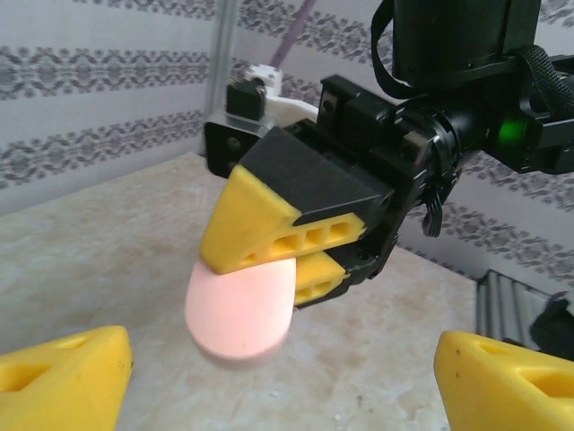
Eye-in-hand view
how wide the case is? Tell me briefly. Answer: I'd put it at 0.041 metres.
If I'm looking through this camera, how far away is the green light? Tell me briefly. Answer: Around 0.211 metres.
